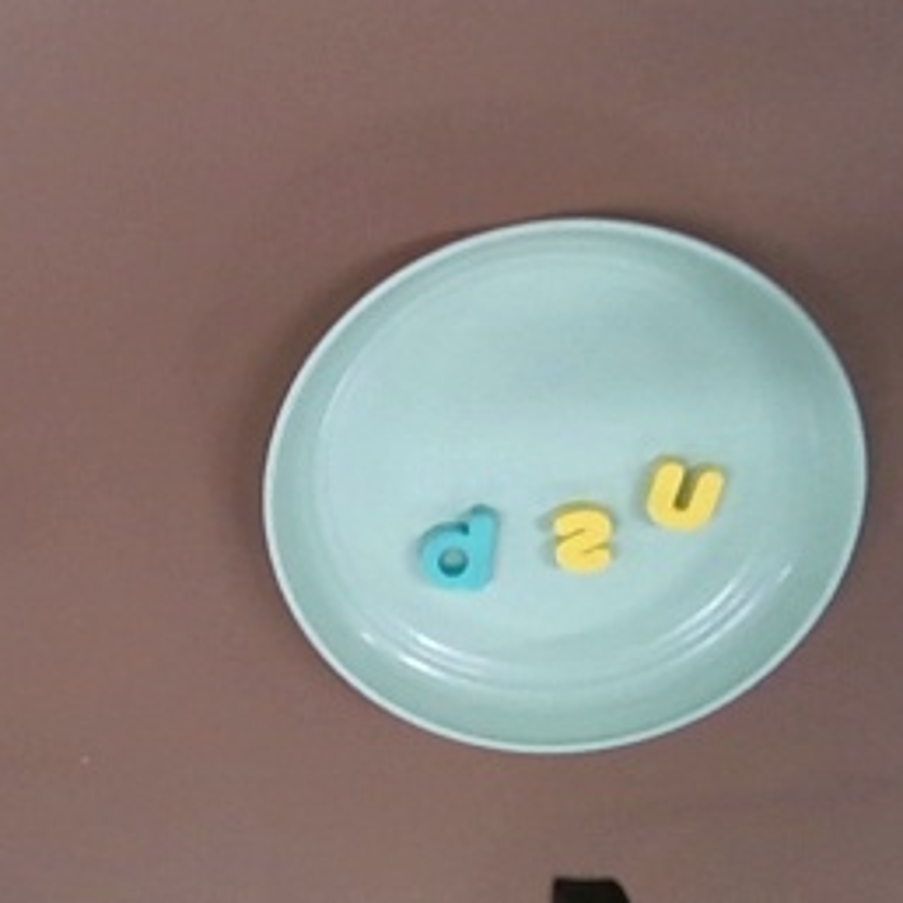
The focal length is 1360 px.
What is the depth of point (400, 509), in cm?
47.8
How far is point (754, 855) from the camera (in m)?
0.53
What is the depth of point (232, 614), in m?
0.51
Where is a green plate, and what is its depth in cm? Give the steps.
Pixel: (516, 383)
Endpoints: (267, 486), (862, 486)
Size in pixels = 862 - 267 = 595 px
Real size ≈ 19.6 cm
Distance = focal length * real size / size in pixels = 1360 * 19.6 / 595 = 44.8 cm
